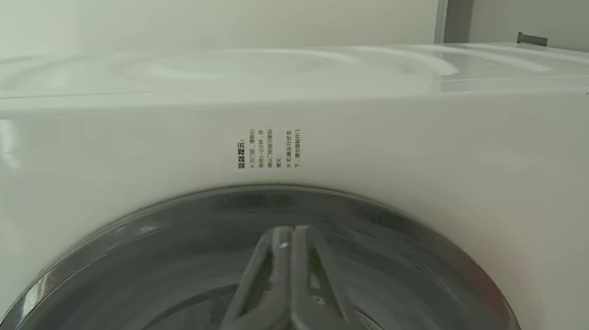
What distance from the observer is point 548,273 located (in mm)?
443

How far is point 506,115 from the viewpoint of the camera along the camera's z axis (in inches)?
16.02

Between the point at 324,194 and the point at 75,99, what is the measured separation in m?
0.198

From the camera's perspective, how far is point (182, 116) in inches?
15.01

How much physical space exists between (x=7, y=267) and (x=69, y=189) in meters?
0.089

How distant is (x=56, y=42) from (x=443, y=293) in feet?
2.929

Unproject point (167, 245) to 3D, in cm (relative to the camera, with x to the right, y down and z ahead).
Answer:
(-9.8, 6.2, 38.5)

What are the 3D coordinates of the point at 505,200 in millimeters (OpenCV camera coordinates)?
(180, 30, 422)

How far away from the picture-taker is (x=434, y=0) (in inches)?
42.05

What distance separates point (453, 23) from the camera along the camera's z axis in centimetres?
112.5

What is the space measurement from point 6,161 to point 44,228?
0.056m

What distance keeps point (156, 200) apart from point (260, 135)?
0.096m

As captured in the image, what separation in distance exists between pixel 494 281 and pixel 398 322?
0.095m

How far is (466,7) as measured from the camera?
113.2 centimetres

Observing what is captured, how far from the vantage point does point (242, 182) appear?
15.62 inches

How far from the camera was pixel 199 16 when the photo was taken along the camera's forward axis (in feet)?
3.350

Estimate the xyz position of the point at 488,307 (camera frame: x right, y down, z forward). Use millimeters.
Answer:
(171, 125, 423)

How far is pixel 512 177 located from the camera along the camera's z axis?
41.8 cm
